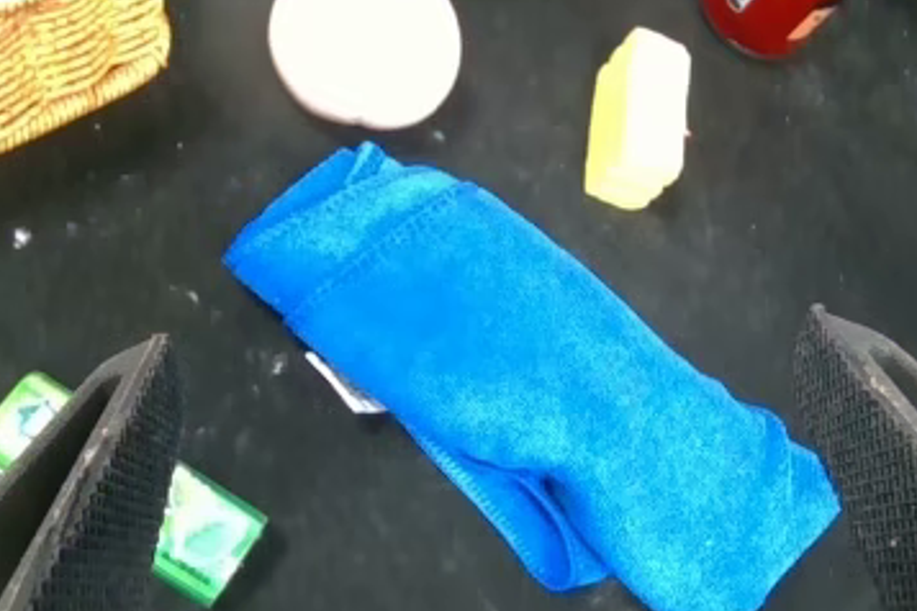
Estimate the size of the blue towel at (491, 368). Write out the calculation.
Real size ≈ 19.6 cm
Edge pixels: (278, 199), (769, 588)
Apparent size = √((769 - 278)² + (588 - 199)²) = 626 px
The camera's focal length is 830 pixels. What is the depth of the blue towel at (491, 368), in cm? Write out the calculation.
Depth = focal length · real size / apparent size = 830 · 19.6 / 626 = 26.0 cm
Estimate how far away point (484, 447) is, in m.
0.254
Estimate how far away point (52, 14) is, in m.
0.243
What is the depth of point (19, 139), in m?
0.276
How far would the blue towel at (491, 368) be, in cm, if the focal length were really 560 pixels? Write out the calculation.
Depth = focal length · real size / apparent size = 560 · 19.6 / 626 = 17.5 cm
